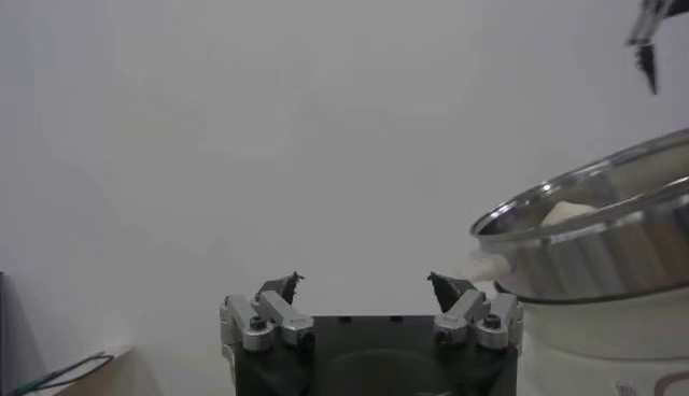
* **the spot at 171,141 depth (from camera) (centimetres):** 73.5
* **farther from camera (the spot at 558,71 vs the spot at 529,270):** spot at 558,71
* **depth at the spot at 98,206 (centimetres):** 75.0
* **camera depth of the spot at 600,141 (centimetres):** 69.5
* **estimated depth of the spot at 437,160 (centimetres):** 70.7
